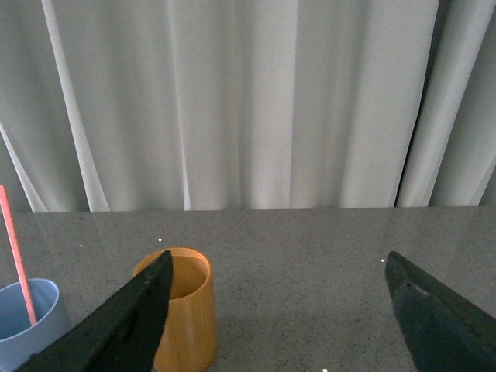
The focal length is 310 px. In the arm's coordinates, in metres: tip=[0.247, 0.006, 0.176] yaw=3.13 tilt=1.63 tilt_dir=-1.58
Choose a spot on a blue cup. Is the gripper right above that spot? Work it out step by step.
Blue cup: pixel (24, 318)
Spot straight below the gripper: below the image
Error right in the image ~ -0.266 m
Error up in the image ~ 0.162 m
Image right, in the arm's axes = (cos(yaw), sin(yaw)) = (cos(3.13), sin(3.13)) = (-1.000, 0.012)
Image up, in the arm's axes = (-sin(yaw), cos(yaw)) = (-0.012, -1.000)
Move = error right * image right + error up * image up = -0.266 * (-1.000, 0.012) + 0.162 * (-0.012, -1.000) = (0.264, -0.165) m
New position = tip + move = (0.247, 0.006) + (0.264, -0.165) = (0.511, -0.159) m
Length of the move = sqrt(0.264**2 + (-0.165)**2) = 0.311 m
Lined up (within 0.02 m)? 0.311 >= 0.02, so no
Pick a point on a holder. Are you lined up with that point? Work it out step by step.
Holder: pixel (187, 318)
Spot straight below the gripper: below the image
Error right in the image ~ -0.073 m
Error up in the image ~ 0.134 m
Image right, in the arm's axes = (cos(yaw), sin(yaw)) = (cos(3.13), sin(3.13)) = (-1.000, 0.012)
Image up, in the arm's axes = (-sin(yaw), cos(yaw)) = (-0.012, -1.000)
Move = error right * image right + error up * image up = -0.073 * (-1.000, 0.012) + 0.134 * (-0.012, -1.000) = (0.071, -0.135) m
New position = tip + move = (0.247, 0.006) + (0.071, -0.135) = (0.318, -0.129) m
Length of the move = sqrt(0.071**2 + (-0.135)**2) = 0.153 m
Lined up (within 0.02 m)? 0.153 >= 0.02, so no
